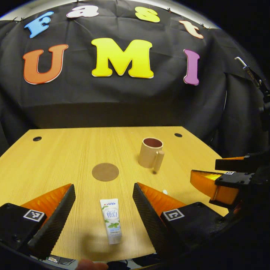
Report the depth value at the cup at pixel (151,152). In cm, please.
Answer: 38.0 cm
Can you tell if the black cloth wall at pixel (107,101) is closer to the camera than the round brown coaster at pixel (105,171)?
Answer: no
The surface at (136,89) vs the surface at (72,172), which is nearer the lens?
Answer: the surface at (72,172)
